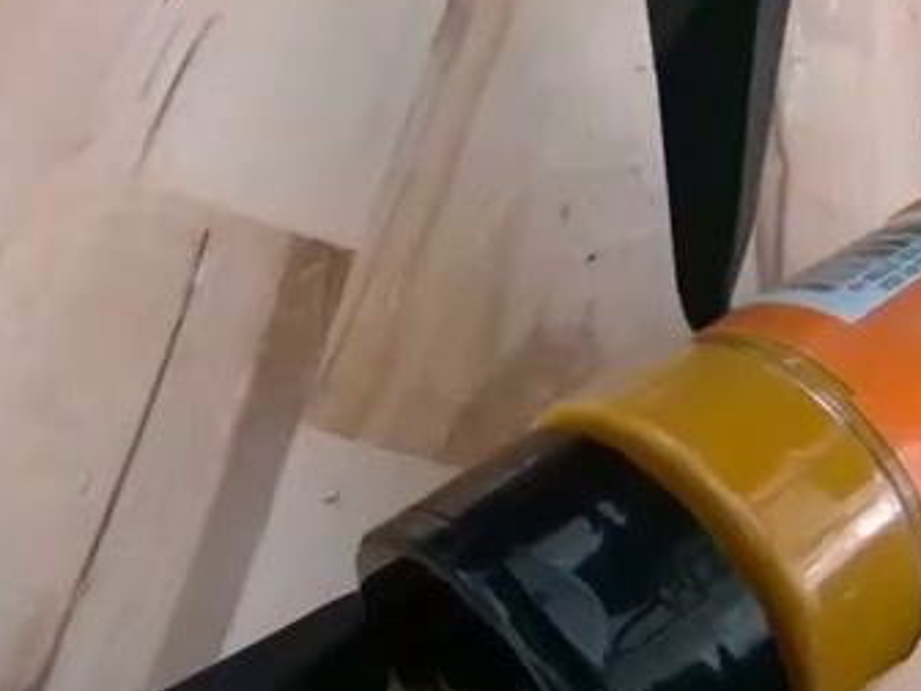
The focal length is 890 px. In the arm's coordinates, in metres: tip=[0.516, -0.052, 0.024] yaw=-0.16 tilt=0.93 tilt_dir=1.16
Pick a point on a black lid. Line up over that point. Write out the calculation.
Black lid: at (560, 599)
Going straight down, the gripper lands at: (670, 622)
Error right in the image ≈ -0.023 m
Error up in the image ≈ -0.013 m (measured parallel to the ground, though from here the point appears above the landing spot)
Image right, in the arm's axes = (cos(yaw), sin(yaw)) = (cos(-0.16), sin(-0.16)) = (0.987, -0.159)
Image up, in the arm's axes = (-sin(yaw), cos(yaw)) = (0.159, 0.987)
Move = error right × image right + error up × image up = -0.023 × (0.987, -0.159) + (-0.013) × (0.159, 0.987) = (-0.025, -0.009) m
New position = tip + move = (0.516, -0.052) + (-0.025, -0.009) = (0.491, -0.061) m
Length of the move = √((-0.025)² + (-0.009)²) = 0.027 m
Lined up to begin with (within 0.02 m)? 0.027 ≥ 0.02, so no
